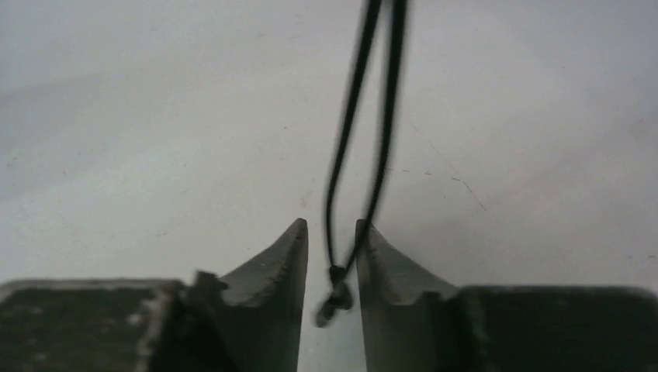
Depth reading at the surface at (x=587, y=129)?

Its depth is about 0.267 metres.

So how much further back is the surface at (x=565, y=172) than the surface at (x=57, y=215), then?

Roughly 0.049 metres.

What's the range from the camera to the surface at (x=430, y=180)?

Close to 0.228 metres.

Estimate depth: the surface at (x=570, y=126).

It's about 0.268 metres away.

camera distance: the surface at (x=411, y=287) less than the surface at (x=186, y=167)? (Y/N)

Y.

